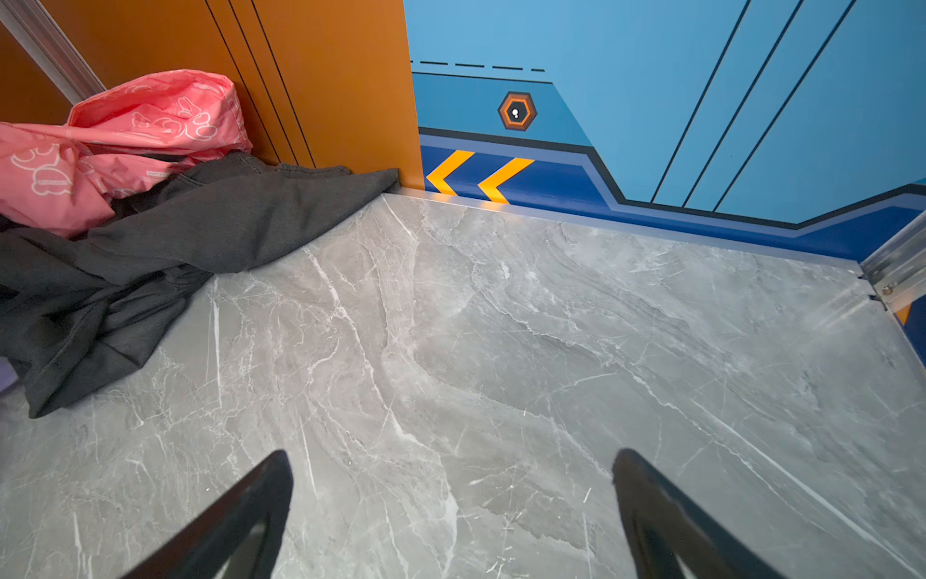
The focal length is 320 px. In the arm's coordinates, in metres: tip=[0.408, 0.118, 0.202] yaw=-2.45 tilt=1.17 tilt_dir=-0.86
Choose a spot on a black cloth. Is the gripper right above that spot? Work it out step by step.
Black cloth: pixel (94, 294)
Where the gripper would land: (463, 532)
Error right in the picture ~ -0.371 m
Error up in the picture ~ 0.185 m
Picture right, in the arm's axes = (cos(yaw), sin(yaw)) = (cos(-2.45), sin(-2.45)) = (-0.770, -0.638)
Picture up, in the arm's axes = (-sin(yaw), cos(yaw)) = (0.638, -0.770)
Move = error right * picture right + error up * picture up = -0.371 * (-0.770, -0.638) + 0.185 * (0.638, -0.770) = (0.404, 0.094) m
Target = tip + move = (0.408, 0.118) + (0.404, 0.094) = (0.812, 0.212) m
Distance to move = sqrt(0.404**2 + 0.094**2) = 0.415 m
Lined up (within 0.02 m)? 0.415 >= 0.02, so no
